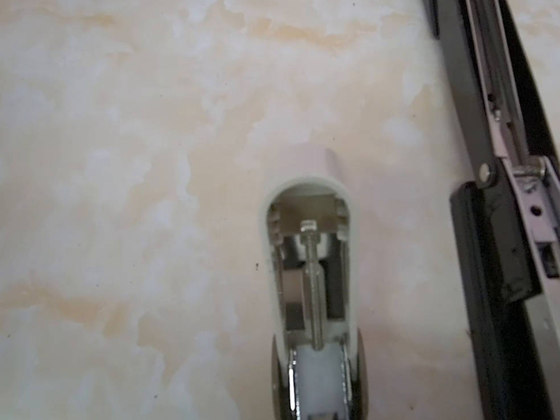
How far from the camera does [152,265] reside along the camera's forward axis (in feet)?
0.49

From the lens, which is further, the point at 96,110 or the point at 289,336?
the point at 96,110

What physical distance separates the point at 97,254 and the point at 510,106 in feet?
0.53

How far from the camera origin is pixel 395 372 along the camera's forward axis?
0.410 feet

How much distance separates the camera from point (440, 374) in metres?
0.12

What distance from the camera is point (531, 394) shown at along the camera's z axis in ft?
0.34

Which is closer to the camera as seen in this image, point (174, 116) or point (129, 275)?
point (129, 275)

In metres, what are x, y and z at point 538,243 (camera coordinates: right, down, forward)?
(0.080, 0.010, 0.110)

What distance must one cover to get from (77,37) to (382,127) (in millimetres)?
152

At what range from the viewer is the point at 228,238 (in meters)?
0.15

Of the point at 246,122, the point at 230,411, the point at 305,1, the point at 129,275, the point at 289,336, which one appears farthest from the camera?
the point at 305,1

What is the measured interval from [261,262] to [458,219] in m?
0.08

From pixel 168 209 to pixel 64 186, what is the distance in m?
0.04

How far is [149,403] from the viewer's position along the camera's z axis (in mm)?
130

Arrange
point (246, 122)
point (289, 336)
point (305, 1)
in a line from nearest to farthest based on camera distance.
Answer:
point (289, 336) → point (246, 122) → point (305, 1)

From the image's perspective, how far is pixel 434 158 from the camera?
0.512 feet

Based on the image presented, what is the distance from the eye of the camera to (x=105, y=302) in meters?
0.15

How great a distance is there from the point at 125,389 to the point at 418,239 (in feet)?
0.38

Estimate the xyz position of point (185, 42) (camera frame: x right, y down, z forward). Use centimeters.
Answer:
(-4.4, -7.4, 19.4)

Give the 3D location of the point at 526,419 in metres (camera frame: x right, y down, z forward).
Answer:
(0.074, 0.059, 0.105)

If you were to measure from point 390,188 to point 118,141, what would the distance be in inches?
4.61

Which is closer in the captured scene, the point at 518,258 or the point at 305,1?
the point at 518,258

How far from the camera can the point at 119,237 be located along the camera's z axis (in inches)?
6.16
